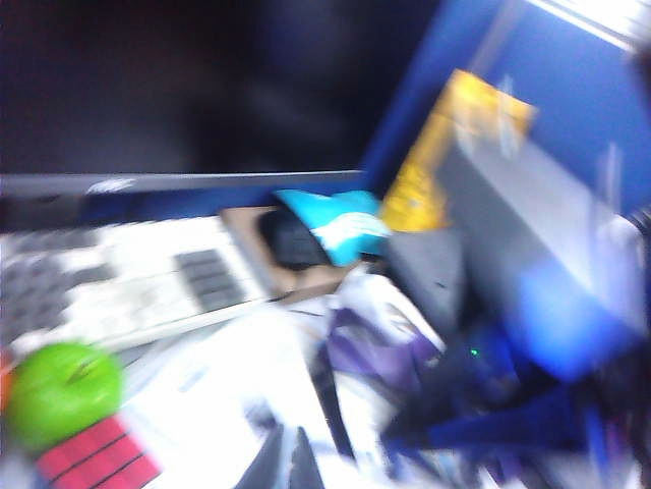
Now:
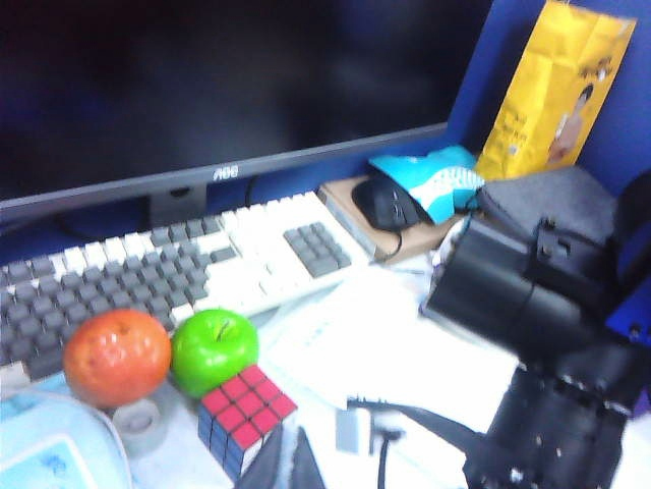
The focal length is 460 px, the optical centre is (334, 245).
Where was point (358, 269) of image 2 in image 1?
[253, 306]
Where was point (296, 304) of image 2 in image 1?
[175, 340]
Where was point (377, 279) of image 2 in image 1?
[274, 320]
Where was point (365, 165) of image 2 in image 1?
[268, 196]
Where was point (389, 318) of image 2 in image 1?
[277, 363]
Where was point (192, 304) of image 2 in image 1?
[45, 331]
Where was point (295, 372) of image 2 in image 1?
[163, 422]
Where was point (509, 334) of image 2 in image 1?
moved
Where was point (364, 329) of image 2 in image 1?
[249, 374]
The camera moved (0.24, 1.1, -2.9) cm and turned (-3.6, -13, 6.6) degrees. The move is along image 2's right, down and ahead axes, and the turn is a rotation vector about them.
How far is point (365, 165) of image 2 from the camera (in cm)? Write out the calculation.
Same point in image 1: (268, 196)
Lens distortion: small
Without the rotation = (268, 196) rotated by (3.6, 13, -6.6) degrees = (366, 169)
Disparity in y = 169 - 165 = 4 px, too small to triangulate
Estimated depth ≈ 73.0 cm
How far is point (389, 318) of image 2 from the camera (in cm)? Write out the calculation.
Same point in image 1: (277, 363)
Lens distortion: small
Without the rotation = (277, 363) rotated by (3.6, 13, -6.6) degrees = (394, 332)
Disparity in y = 332 - 318 = 14 px
Pixels from centre = 332 - 245 = 87 px
Depth = (focal length * move down - pixels from centre * move ahead) / disparity = (460 * 1.1 - 87 * (-2.9)) / 14 = (506 - (-252.3)) / 14 = 758.3 / 14 = 54.2 cm
